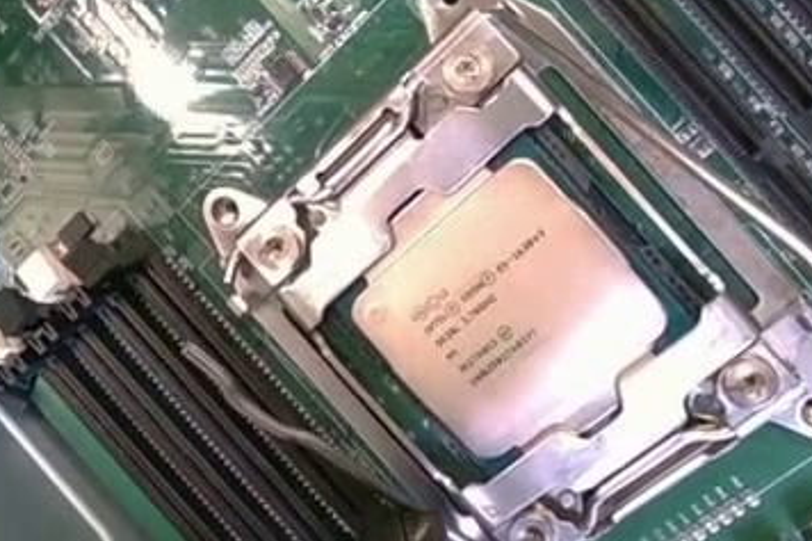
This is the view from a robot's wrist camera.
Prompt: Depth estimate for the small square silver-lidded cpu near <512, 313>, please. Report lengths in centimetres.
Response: 15.2 cm.

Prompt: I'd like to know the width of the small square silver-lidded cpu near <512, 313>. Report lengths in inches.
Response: 1.7 in.

